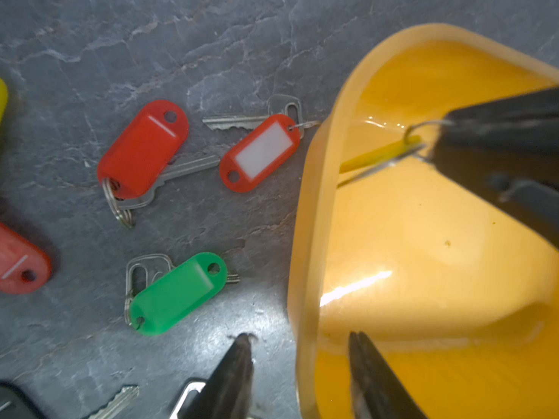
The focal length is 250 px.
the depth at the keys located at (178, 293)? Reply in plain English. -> Somewhere near 0.125 m.
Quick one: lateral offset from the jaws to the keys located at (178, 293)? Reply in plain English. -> From here, 0.060 m to the left.
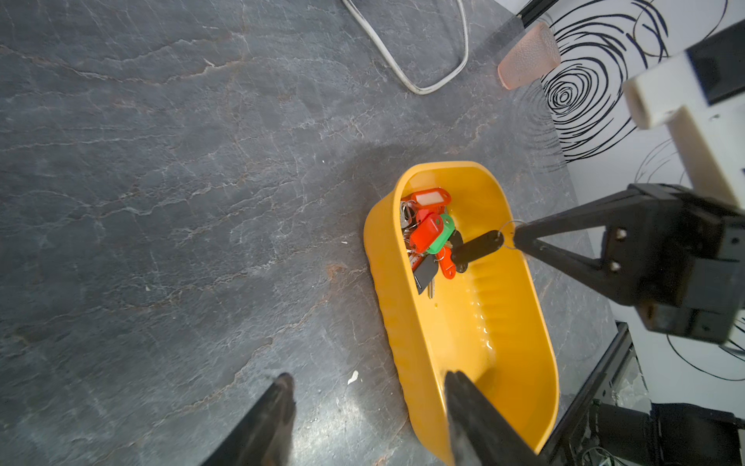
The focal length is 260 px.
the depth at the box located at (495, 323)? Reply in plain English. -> Somewhere near 0.295 m.
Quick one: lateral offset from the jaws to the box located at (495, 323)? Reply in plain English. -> From here, 0.142 m to the right.
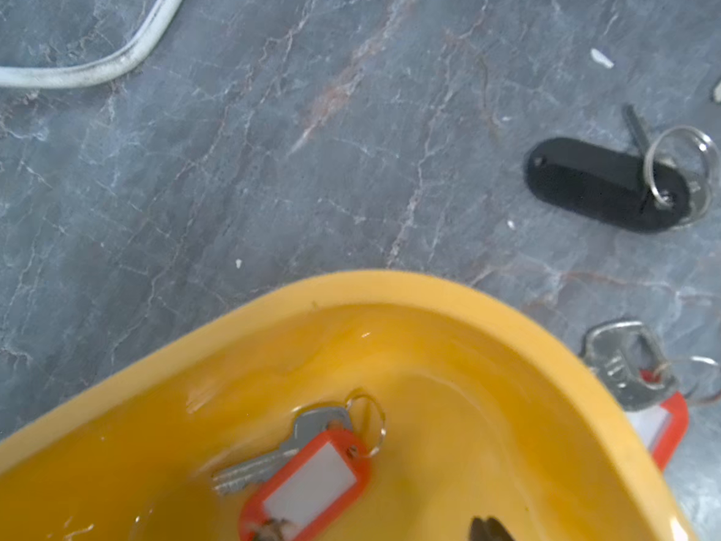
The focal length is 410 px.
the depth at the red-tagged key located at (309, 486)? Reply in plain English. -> Somewhere near 0.128 m.
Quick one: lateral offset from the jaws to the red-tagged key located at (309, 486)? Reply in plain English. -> From here, 0.022 m to the left.
